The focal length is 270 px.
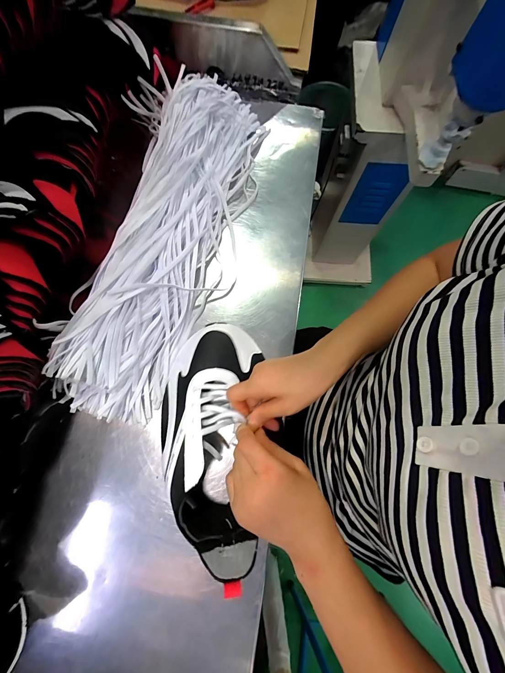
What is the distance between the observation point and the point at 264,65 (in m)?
0.469

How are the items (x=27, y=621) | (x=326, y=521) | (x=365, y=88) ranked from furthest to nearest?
(x=365, y=88) → (x=27, y=621) → (x=326, y=521)

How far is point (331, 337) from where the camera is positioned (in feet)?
1.036

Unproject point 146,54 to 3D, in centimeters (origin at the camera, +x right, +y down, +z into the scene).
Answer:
(-16.0, -42.4, 40.8)

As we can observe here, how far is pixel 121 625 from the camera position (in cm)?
32.1

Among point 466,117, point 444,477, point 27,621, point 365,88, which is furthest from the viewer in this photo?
point 365,88

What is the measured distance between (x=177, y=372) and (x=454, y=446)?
29.2cm

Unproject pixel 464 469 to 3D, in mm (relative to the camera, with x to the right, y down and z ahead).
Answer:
(133, 83, 171)

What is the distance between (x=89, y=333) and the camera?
13.25 inches

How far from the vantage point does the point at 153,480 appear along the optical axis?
0.352 m

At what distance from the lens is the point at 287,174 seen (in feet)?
1.499

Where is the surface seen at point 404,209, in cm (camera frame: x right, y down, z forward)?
(70.7, -59.2, 126.8)

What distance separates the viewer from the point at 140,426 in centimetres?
36.0

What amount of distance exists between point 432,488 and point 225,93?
1.892 ft

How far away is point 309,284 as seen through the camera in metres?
1.244

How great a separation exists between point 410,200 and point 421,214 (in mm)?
118

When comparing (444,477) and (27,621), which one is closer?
(444,477)

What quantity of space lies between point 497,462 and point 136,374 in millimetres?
360

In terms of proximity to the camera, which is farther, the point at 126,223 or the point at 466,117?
the point at 466,117

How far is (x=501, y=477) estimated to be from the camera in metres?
0.156

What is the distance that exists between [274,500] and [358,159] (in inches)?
33.06

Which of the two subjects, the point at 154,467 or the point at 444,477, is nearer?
the point at 444,477

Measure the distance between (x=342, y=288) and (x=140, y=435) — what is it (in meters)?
1.120
